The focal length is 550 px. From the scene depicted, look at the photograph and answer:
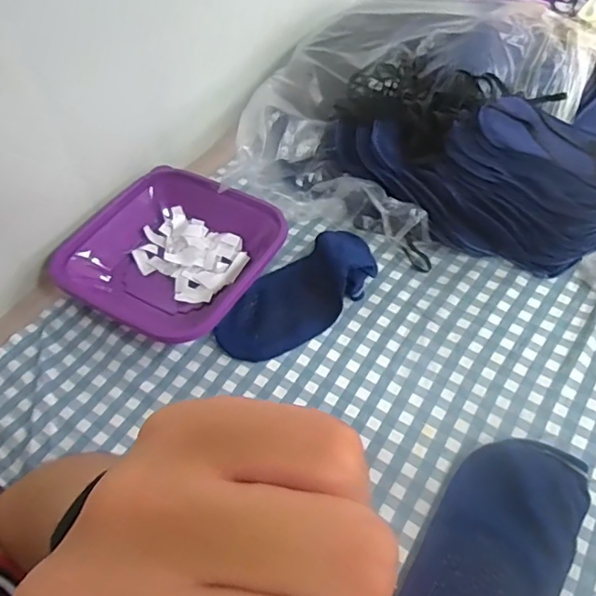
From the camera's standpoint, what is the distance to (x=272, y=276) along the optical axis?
21.54 inches

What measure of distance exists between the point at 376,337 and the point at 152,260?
0.245m

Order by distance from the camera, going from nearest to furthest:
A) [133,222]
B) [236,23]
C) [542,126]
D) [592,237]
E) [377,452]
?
[377,452] → [592,237] → [542,126] → [133,222] → [236,23]

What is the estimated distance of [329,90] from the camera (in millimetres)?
607

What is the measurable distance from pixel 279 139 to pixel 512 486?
0.380 m

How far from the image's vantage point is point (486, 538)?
38.1 cm

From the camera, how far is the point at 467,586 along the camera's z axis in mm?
366

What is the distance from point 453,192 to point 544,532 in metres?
0.303

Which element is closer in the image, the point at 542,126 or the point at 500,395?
the point at 500,395

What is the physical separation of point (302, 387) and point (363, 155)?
251mm

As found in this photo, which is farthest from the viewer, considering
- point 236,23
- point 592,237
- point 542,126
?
point 236,23

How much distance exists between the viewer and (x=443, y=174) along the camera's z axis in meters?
0.540

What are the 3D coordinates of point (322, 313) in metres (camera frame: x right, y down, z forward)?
(0.023, 0.015, 0.505)

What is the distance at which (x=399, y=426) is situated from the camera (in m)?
0.444

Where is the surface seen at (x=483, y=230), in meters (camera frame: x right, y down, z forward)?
(0.181, -0.066, 0.533)

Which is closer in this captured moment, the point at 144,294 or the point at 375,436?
the point at 375,436

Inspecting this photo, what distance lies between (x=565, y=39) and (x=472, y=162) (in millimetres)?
188

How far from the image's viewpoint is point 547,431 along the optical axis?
0.431 meters

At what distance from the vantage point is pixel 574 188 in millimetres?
469

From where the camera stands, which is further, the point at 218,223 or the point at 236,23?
the point at 236,23

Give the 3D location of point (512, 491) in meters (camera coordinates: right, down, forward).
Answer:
(0.156, 0.141, 0.397)

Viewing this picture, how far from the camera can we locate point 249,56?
685 millimetres

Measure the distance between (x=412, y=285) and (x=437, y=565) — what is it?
0.825ft
